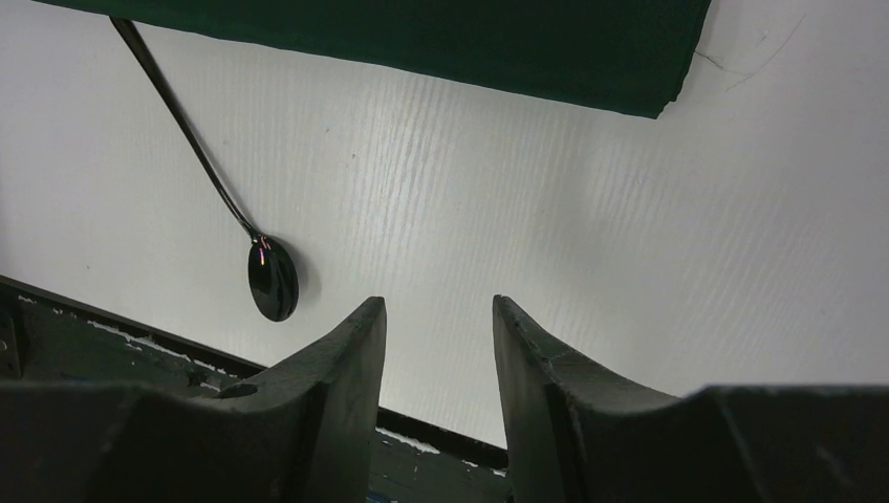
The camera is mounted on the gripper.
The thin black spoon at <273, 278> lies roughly 16.5 centimeters from the fingertips.
